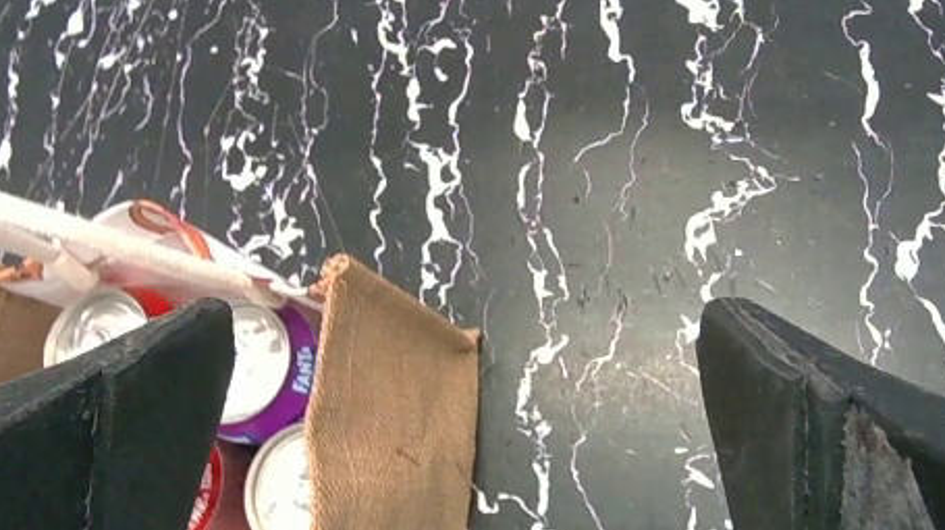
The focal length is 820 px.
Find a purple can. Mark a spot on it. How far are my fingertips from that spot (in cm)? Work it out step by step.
Where the fingertips would meet: at (465, 314), depth: about 14.9 cm
Purple can: at (271, 385), depth: about 34.6 cm
Forward = object depth - fingertip depth = 34.6 - 14.9 = 19.7 cm
Right of the fingertips: about -9.4 cm
Down from the fingertips: about 5.3 cm
Straight-line distance = sqrt(forward^2 + right^2 + down^2) = sqrt(19.7^2 + (-9.4)^2 + 5.3^2) = 22.5 cm
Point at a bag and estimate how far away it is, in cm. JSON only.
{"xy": [391, 410], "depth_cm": 35.0}
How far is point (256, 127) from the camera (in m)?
0.529
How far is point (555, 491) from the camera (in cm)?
42.1
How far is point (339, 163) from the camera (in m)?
0.508
